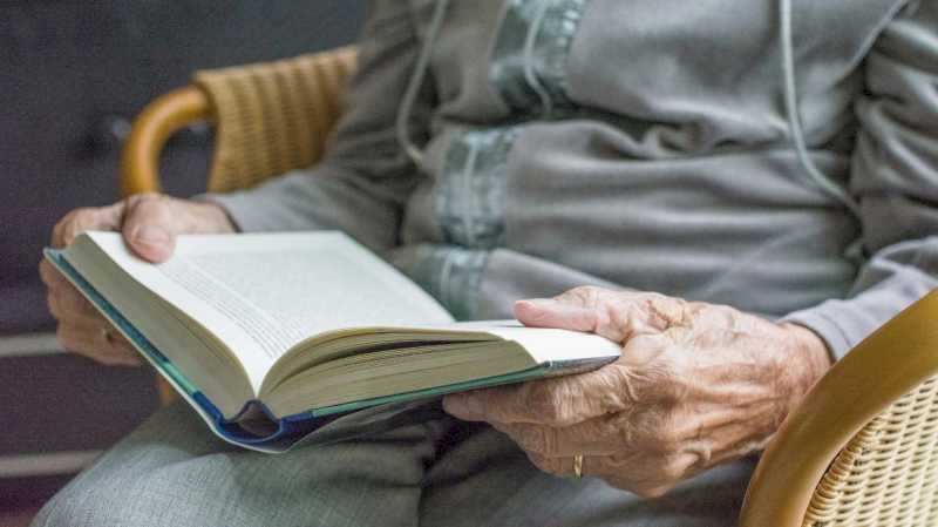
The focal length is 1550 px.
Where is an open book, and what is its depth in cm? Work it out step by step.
Location: (299, 330)
Edge pixels: (46, 255), (613, 358)
Apparent span = √((613 - 46)² + (358 - 255)²) = 576 px
Actual span ≈ 26.0 cm
Depth = focal length × actual span / apparent span = 1550 × 26.0 / 576 = 70.0 cm
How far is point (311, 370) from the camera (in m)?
0.644
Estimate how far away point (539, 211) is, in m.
0.812
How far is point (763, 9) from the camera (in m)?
0.774
